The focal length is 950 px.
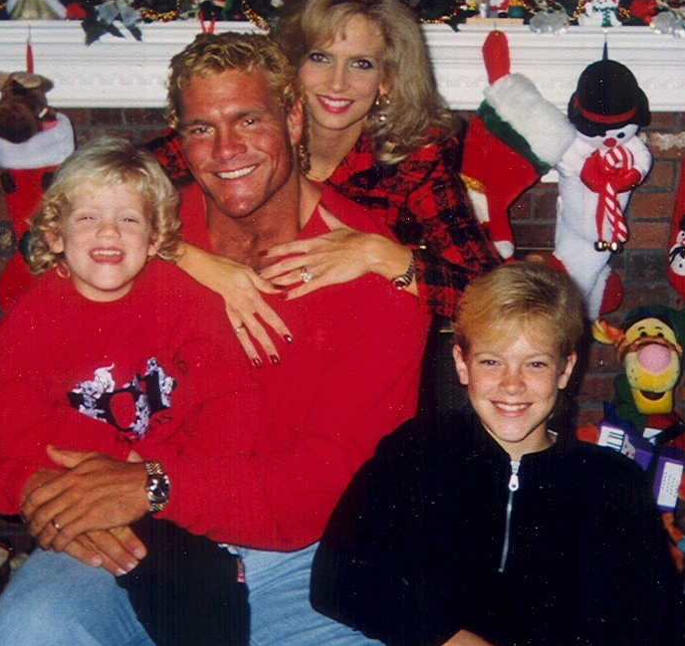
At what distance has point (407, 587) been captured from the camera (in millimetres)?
1570

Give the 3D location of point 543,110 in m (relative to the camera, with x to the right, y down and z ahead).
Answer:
(0.54, -0.57, 2.55)

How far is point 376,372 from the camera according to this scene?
1.73 metres

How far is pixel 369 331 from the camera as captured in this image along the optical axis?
175 centimetres

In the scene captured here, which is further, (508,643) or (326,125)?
(326,125)

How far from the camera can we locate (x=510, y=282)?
1.63 metres

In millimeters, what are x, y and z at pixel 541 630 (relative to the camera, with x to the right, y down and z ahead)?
(326, 506, 1573)

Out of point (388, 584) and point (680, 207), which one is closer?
point (388, 584)

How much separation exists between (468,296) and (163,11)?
133 cm

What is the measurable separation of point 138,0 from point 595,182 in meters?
1.32

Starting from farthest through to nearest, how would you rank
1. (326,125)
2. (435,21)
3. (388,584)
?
(435,21) > (326,125) > (388,584)

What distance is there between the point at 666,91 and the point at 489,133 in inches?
21.1

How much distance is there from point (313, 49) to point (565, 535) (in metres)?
1.05

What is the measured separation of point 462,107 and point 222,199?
112 centimetres

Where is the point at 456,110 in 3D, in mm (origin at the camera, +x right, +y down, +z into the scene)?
(320, -595, 2671)

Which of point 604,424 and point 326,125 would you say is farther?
point 604,424

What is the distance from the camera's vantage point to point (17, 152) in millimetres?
2408

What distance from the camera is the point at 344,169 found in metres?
2.02

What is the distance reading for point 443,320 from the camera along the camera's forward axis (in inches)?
103

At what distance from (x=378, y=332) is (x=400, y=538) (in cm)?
38

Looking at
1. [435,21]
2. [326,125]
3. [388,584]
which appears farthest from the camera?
[435,21]

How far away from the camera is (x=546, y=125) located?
2.54 metres

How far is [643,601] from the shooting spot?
5.11 ft
